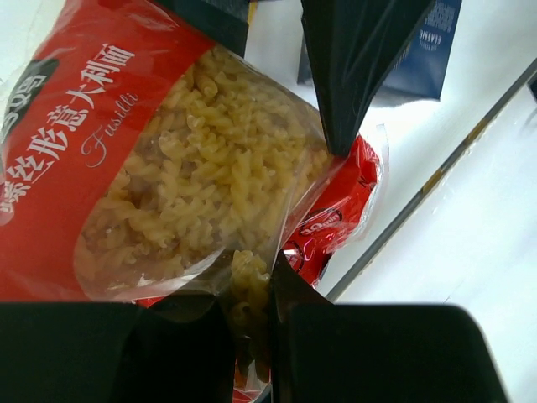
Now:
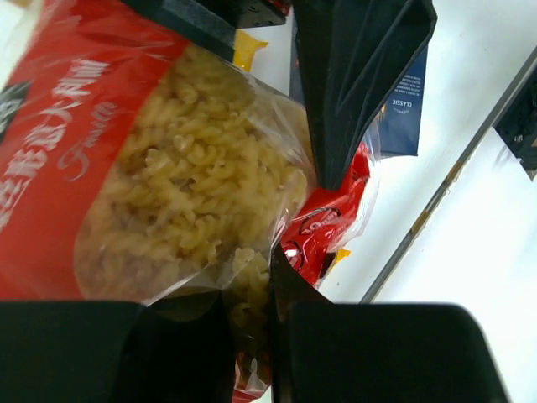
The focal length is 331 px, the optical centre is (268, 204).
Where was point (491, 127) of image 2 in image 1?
[525, 84]
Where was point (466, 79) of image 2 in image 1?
[506, 26]
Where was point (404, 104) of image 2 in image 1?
[432, 40]
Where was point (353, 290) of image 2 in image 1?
[354, 245]
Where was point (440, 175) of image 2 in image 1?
[461, 134]
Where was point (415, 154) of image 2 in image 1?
[438, 98]
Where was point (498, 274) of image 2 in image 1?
[509, 246]
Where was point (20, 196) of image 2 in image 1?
moved
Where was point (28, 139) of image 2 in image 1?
moved
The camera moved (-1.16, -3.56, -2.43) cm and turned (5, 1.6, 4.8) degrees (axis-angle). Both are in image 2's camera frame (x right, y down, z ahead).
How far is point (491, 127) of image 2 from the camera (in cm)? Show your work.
In image 1: (525, 84)
Lens distortion: small
With the camera's turn undone = (525, 84) rotated by (-5, -1.6, -4.8) degrees = (494, 98)
Shift in y = 98 - 127 = -29 px
Pixels from centre = 98 - 204 = -106 px
Depth = (focal length × move down - pixels from centre × move ahead) / shift = (331 × (-3.56) - (-106) × (-2.43)) / (-29) = (-1178.36 - 257.58) / (-29) = -1435.94 / (-29) = 49.5 cm
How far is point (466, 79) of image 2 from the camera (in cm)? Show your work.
In image 1: (506, 26)
Lens distortion: small
With the camera's turn undone = (506, 26) rotated by (-5, -1.6, -4.8) degrees = (469, 47)
Shift in y = 47 - 79 = -32 px
Pixels from centre = 47 - 204 = -157 px
Depth = (focal length × move down - pixels from centre × move ahead) / shift = (331 × (-3.56) - (-157) × (-2.43)) / (-32) = (-1178.36 - 381.51) / (-32) = -1559.87 / (-32) = 48.7 cm
